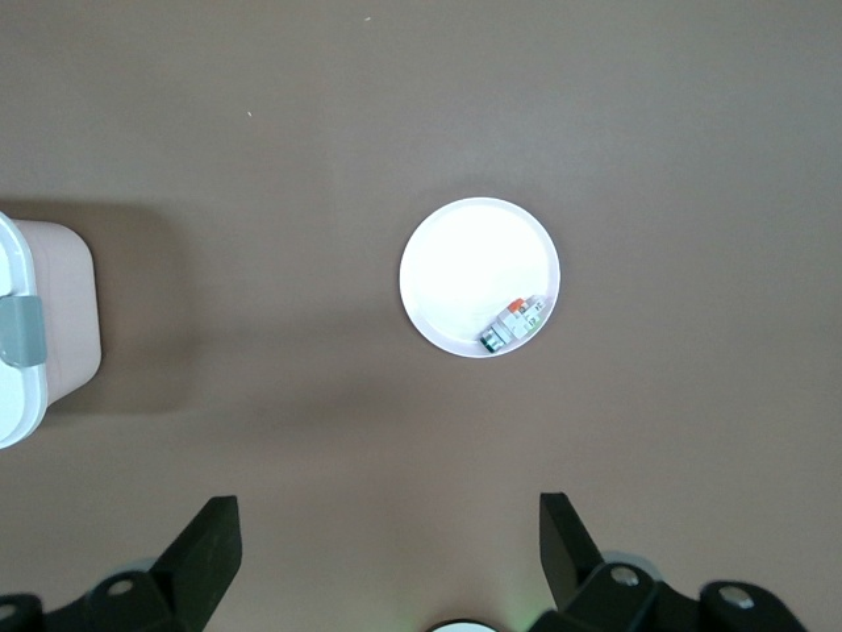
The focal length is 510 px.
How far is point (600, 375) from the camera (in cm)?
62.2
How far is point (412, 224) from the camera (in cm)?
59.2
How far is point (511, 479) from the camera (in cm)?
64.7
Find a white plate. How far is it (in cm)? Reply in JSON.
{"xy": [480, 253], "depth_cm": 59.2}
